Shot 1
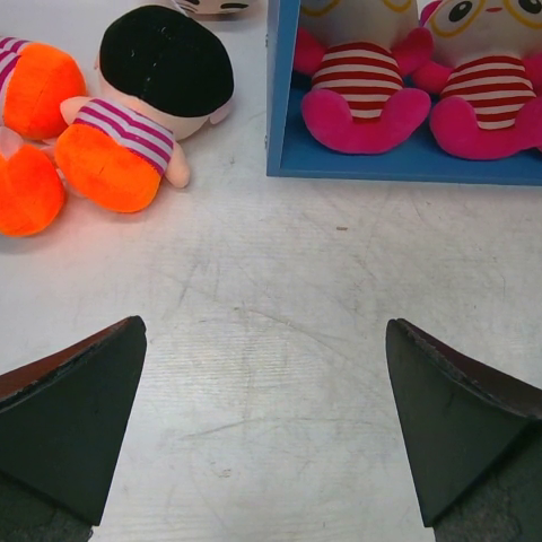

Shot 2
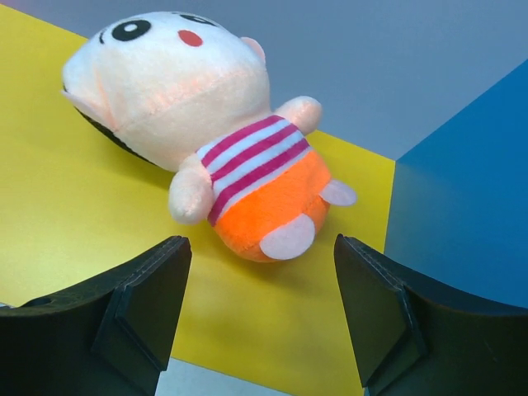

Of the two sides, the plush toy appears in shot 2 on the left.
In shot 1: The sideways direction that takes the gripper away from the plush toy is left.
